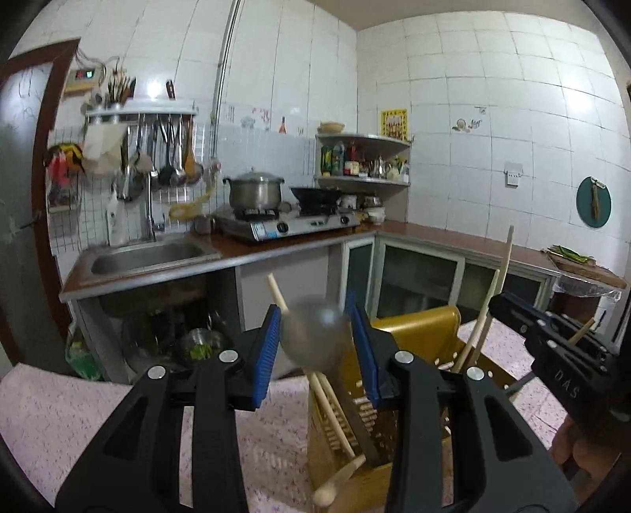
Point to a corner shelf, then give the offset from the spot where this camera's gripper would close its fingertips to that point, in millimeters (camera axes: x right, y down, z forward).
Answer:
(363, 158), offset (373, -753, 1632)

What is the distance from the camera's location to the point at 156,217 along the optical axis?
97.2 cm

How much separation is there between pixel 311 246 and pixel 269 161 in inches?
29.53

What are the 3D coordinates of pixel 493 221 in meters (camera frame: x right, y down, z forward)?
(1.252, -0.213, 1.363)

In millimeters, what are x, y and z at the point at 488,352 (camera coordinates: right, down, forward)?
(304, 177, 321)

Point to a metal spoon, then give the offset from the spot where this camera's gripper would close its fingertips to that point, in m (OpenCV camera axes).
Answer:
(316, 339), offset (0.001, 0.007, -0.021)

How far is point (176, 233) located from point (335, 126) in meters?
1.296

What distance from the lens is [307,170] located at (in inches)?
67.41

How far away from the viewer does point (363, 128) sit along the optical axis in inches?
77.45

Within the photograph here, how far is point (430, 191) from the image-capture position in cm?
167.2

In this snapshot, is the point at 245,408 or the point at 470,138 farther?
the point at 470,138

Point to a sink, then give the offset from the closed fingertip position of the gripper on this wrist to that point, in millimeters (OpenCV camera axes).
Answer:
(146,257), offset (-630, -14, 623)

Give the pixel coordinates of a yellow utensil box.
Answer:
(418, 328)

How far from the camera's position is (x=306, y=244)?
39.96 inches

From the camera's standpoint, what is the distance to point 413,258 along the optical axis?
1.303 m

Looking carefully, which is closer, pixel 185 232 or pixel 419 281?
pixel 185 232

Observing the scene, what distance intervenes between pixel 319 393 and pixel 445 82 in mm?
2112

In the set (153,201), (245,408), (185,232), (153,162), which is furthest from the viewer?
(185,232)

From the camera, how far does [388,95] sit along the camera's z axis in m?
1.718

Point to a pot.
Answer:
(256, 193)

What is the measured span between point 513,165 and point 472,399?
183.7 centimetres

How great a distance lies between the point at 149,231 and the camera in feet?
3.022
